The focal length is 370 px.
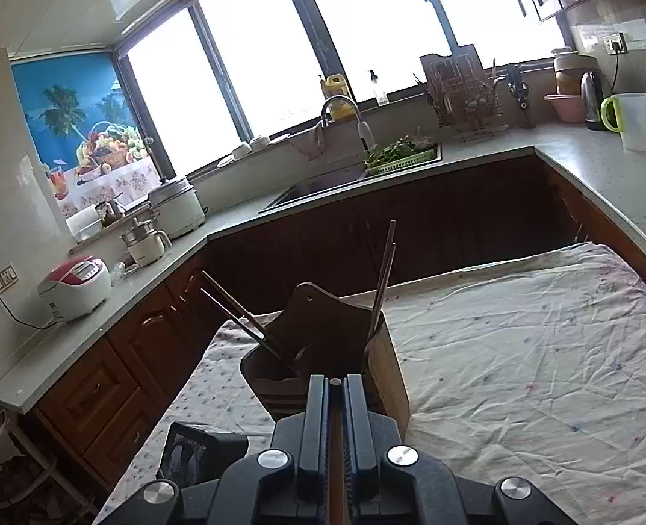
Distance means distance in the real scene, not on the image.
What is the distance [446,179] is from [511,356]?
95.5 centimetres

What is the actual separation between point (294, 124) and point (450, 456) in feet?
6.679

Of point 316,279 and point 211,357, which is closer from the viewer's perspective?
point 211,357

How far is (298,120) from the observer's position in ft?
6.805

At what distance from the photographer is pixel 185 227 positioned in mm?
1927

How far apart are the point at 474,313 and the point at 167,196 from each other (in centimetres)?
177.8

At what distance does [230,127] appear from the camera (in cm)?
219.9

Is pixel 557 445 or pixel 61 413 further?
pixel 61 413

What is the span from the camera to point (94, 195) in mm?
1834

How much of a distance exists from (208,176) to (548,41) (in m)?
2.124

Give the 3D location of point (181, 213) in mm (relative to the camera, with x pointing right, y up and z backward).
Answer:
(-769, 275, -1911)

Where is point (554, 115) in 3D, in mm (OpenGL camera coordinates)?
(1040, 689, -1354)

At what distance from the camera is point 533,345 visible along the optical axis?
0.411 metres

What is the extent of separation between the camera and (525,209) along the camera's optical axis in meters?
1.192

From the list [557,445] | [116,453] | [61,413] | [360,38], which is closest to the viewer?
[557,445]

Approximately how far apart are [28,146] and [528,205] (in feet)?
7.318

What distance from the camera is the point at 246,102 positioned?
6.911ft

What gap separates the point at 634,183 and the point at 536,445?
0.636 metres

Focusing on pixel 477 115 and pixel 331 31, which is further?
pixel 331 31

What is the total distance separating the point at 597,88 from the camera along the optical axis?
94.1 centimetres

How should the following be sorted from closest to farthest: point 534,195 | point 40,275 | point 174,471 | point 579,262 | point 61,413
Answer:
point 174,471
point 579,262
point 61,413
point 534,195
point 40,275

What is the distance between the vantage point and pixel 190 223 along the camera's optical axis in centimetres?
194.3

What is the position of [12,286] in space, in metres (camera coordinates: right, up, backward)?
(-1.351, -0.074, -1.192)
